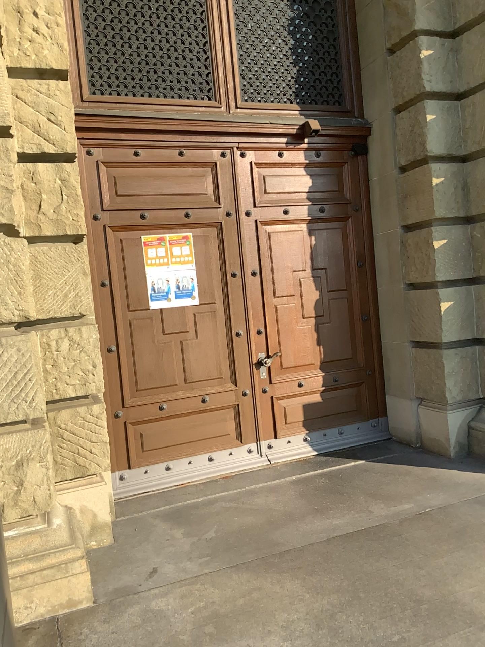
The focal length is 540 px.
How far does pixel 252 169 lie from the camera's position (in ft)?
15.2

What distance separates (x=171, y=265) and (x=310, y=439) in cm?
202

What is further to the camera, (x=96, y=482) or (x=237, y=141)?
(x=237, y=141)

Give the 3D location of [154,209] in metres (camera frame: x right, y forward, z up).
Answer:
(-0.71, 4.38, 0.87)

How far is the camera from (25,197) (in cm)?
296

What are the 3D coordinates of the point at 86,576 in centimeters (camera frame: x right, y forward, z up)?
(-81, 279, -135)

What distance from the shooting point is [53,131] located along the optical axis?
129 inches

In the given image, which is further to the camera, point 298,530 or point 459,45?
point 459,45

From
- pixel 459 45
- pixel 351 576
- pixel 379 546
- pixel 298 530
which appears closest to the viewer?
pixel 351 576

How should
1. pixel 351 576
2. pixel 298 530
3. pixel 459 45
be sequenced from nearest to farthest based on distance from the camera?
pixel 351 576, pixel 298 530, pixel 459 45

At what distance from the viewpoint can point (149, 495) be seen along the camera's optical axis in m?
4.05

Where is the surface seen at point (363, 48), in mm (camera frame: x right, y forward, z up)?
(1129, 4953, 2474)

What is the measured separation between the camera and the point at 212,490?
4125 millimetres

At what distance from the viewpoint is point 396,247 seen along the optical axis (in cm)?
484

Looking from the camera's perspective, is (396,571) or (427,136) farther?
(427,136)

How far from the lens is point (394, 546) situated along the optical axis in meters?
3.09

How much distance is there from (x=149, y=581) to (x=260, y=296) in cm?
252

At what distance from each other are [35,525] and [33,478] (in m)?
0.25

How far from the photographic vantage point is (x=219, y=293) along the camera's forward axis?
4629 millimetres

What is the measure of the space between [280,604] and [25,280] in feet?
6.83

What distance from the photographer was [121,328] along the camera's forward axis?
4.32 m

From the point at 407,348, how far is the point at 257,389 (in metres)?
1.39

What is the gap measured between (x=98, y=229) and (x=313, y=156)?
2019mm
